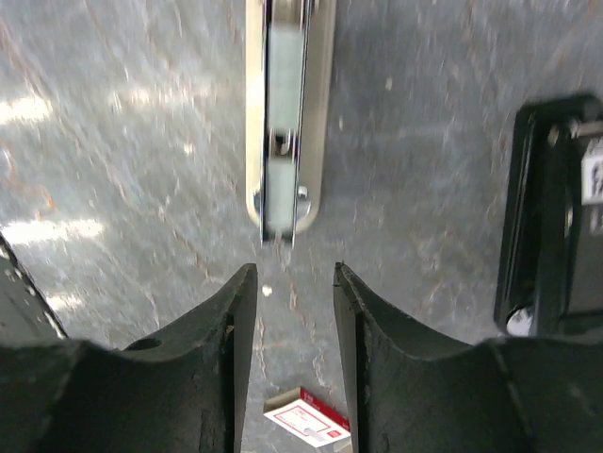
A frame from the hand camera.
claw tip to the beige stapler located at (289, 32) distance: 8.7 cm
